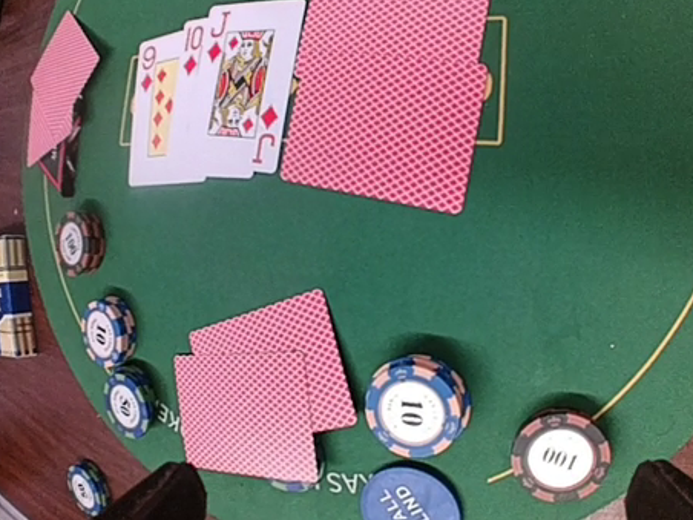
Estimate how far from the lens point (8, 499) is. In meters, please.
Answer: 0.414
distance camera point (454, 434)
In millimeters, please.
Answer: 195
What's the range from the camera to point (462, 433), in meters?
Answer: 0.210
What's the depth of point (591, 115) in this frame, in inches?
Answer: 7.1
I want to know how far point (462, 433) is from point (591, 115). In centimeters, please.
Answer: 14.1
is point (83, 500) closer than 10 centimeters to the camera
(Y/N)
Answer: N.
